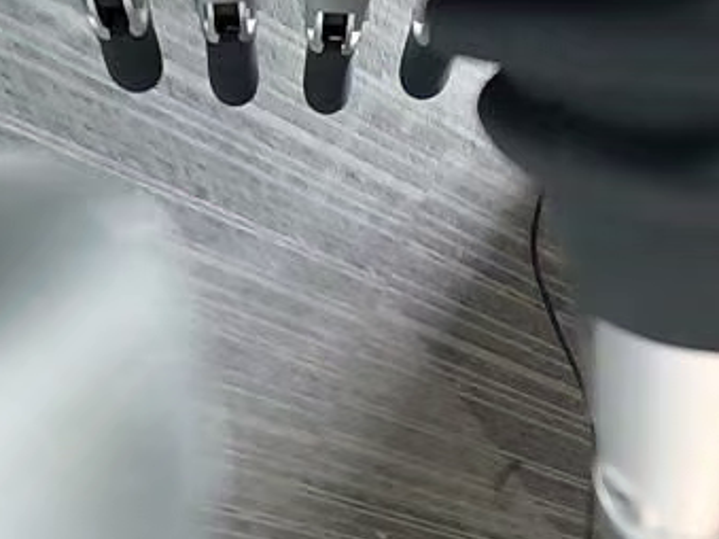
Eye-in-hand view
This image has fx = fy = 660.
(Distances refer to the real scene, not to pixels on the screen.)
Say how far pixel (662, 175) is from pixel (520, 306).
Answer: Between pixel (662, 175) and pixel (520, 306), the distance is 763 mm.
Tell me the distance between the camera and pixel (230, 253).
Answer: Pixel (230, 253) has a depth from the camera of 664 mm.
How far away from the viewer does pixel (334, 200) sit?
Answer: By my estimate, pixel (334, 200) is 694 mm from the camera.
